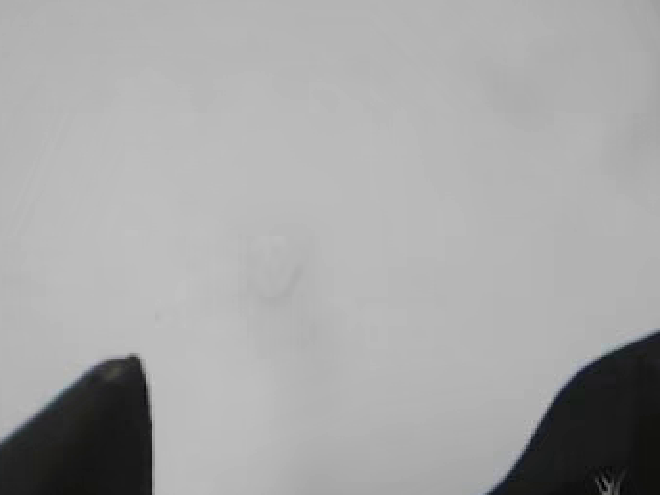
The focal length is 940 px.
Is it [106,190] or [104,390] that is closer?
[104,390]

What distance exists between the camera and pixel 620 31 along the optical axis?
12.27 inches

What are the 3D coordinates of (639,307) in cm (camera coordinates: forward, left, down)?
(28.3, -9.3, 1.8)

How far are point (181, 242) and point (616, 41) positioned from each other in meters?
0.16

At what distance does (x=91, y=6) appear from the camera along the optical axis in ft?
1.05

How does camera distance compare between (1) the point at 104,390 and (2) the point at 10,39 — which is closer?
(1) the point at 104,390

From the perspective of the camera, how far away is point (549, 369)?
27.9 cm

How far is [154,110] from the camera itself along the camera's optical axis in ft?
1.01

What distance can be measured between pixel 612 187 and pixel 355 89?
0.09m

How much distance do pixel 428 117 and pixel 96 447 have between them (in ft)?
0.72

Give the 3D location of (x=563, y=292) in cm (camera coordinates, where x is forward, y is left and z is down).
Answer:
(28.6, -7.1, 1.4)

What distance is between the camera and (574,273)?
287 millimetres

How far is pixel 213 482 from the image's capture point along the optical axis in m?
0.27

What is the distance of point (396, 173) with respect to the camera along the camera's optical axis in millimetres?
299

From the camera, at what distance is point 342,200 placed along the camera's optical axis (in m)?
0.30

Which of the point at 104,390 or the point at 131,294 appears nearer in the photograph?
the point at 104,390

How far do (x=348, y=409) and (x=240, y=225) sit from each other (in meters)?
0.07

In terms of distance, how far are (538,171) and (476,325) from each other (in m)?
0.05

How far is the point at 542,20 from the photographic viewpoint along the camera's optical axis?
1.028ft

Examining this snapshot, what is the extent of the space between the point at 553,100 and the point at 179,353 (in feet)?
0.47

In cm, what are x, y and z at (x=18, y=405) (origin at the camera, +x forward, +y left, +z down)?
(28.2, 8.9, 4.5)
